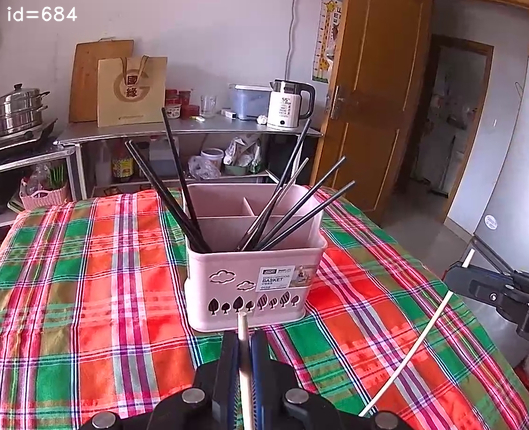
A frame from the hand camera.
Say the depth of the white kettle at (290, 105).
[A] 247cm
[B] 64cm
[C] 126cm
C
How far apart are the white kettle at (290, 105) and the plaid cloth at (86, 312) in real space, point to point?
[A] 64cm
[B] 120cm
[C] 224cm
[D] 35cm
B
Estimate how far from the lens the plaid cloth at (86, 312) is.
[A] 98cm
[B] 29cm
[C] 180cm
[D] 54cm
B
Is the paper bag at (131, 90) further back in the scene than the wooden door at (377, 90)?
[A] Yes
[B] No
B
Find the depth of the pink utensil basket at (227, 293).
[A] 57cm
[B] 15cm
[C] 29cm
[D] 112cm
C
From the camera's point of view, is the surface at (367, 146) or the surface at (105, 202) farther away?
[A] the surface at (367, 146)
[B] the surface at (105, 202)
A
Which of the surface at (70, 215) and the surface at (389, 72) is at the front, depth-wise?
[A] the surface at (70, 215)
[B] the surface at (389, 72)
A
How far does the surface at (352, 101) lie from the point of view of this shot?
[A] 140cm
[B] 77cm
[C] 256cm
A
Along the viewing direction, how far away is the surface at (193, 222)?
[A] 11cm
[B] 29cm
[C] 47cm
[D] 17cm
B
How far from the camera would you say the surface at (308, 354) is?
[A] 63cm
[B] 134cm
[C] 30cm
C
